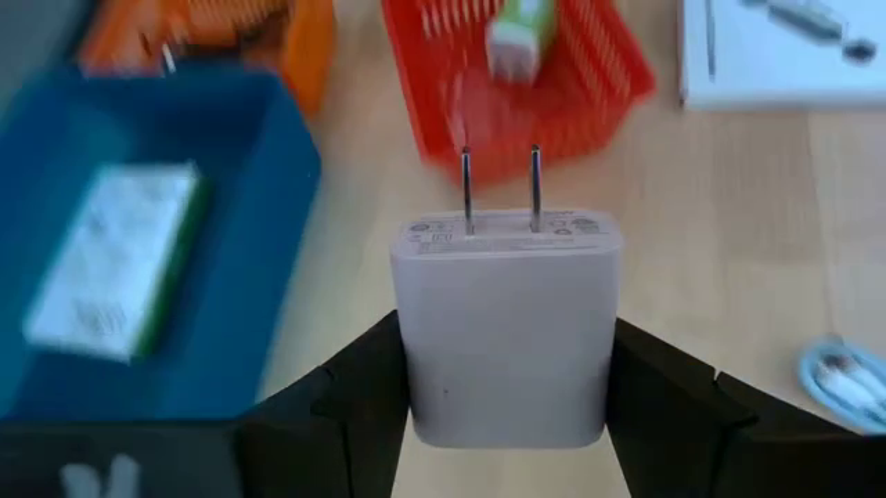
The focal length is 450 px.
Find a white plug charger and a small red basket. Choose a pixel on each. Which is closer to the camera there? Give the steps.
White plug charger: at (505, 274), depth: about 7.5 cm
Small red basket: at (481, 112), depth: about 28.3 cm
Depths: 7.5 < 28.3
Closer: white plug charger
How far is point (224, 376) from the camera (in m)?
0.214
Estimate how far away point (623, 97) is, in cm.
21.5
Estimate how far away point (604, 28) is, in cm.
23.1
